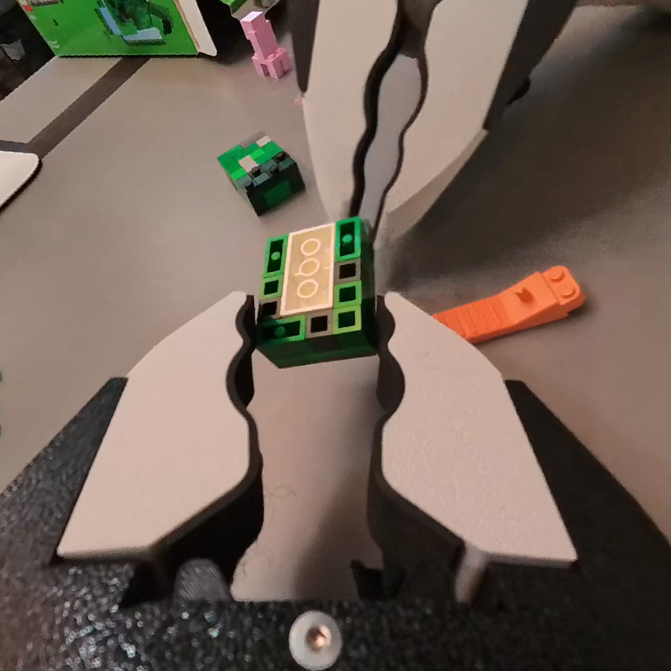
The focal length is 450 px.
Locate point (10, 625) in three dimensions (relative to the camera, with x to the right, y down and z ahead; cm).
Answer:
(-3.9, 3.5, 5.2)

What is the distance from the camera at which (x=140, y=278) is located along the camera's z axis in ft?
0.81

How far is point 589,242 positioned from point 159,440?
17.8 cm

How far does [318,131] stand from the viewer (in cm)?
16.0

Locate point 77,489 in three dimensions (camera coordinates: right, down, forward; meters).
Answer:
(-0.041, 0.024, 0.068)

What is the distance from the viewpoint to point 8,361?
24.0 cm

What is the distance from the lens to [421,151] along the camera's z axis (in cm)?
15.6

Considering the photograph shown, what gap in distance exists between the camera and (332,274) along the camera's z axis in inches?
5.11

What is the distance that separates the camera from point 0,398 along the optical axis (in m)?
0.23

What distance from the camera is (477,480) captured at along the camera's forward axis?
74 millimetres

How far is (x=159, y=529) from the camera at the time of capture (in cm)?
6.4

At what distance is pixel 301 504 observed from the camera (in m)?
0.16

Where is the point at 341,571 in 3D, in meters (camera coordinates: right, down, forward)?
(0.001, 0.074, 0.143)
